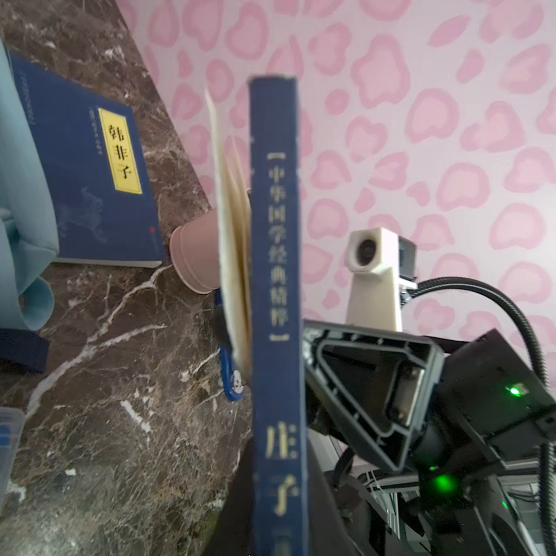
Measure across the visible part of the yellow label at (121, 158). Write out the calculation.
Real size ~ 9.4 cm
Edges: (110, 111), (129, 192)
Apparent size = sqrt((129 - 110)**2 + (192 - 111)**2) = 83 px
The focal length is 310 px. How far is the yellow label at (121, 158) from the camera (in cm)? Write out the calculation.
Distance = focal length * real size / apparent size = 310 * 9.4 / 83 = 35.1 cm
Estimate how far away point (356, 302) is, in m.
0.243
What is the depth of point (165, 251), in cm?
35.6
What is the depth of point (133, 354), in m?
0.300
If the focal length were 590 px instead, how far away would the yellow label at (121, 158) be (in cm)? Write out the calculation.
Distance = focal length * real size / apparent size = 590 * 9.4 / 83 = 66.8 cm
